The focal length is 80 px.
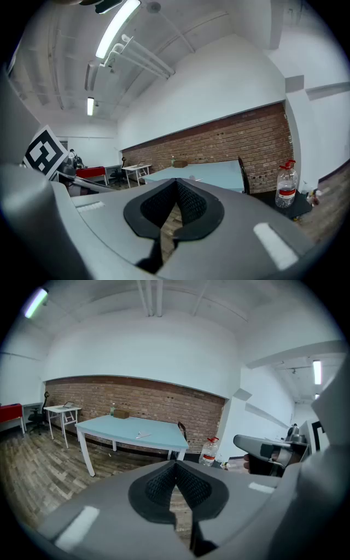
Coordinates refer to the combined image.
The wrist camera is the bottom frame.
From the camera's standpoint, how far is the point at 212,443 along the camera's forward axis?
3.864 ft

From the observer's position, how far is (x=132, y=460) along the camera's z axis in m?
1.287

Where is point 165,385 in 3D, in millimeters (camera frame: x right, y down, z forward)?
(-152, -574, 1312)

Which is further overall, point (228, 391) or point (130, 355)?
point (228, 391)

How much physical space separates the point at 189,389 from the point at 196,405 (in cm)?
32.0

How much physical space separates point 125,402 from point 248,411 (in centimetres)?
251.5

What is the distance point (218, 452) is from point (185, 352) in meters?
1.926

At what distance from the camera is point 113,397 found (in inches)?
48.74

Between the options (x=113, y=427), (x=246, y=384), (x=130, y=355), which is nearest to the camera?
(x=113, y=427)

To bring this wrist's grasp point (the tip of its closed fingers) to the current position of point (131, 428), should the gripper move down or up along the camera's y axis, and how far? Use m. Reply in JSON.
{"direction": "down", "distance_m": 0.040}

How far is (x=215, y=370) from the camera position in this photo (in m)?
1.224

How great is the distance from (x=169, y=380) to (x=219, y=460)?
181.6 cm

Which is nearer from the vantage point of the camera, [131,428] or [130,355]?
[131,428]

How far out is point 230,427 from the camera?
1383mm

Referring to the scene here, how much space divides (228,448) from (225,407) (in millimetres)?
840

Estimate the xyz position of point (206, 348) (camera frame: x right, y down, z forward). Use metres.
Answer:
(0.561, -1.262, 1.127)

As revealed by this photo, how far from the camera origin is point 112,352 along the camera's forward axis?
962 millimetres

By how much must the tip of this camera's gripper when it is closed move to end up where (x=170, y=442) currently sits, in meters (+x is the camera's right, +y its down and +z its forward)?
(-0.045, 0.147, 0.604)

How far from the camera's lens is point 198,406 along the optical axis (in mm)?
1439

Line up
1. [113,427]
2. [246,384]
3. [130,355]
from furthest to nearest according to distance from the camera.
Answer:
[246,384], [130,355], [113,427]

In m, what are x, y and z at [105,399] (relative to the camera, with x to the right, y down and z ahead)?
(-1.251, -0.366, 1.224)

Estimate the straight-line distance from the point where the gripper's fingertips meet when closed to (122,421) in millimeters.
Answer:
1127

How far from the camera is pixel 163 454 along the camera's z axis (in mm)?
1577

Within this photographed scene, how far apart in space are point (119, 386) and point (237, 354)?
240.8 cm

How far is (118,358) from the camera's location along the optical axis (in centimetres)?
100.7

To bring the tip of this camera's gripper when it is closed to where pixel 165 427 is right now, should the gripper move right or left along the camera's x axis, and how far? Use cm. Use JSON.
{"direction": "left", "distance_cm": 13.3}
